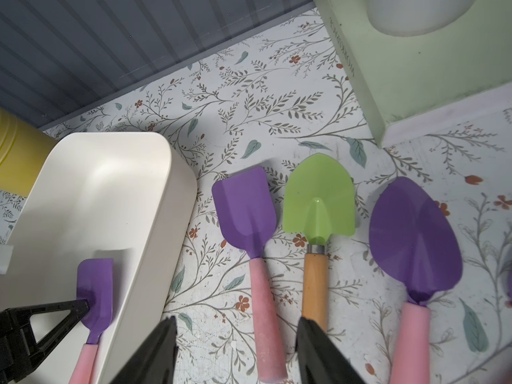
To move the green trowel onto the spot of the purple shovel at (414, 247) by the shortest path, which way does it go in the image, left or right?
right

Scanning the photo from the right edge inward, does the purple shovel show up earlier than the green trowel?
yes

